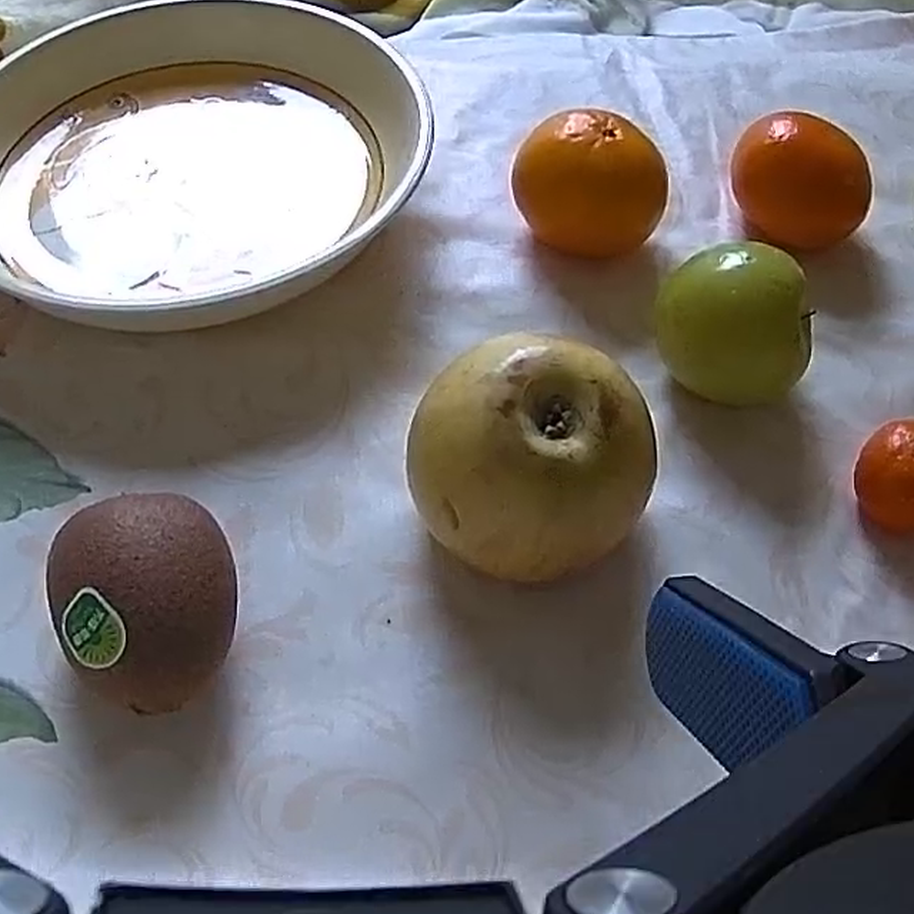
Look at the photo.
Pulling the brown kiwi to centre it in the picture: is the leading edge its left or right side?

right

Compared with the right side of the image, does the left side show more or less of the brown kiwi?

more

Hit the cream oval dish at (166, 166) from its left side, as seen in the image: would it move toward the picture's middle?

yes

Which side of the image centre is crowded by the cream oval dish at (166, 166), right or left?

left

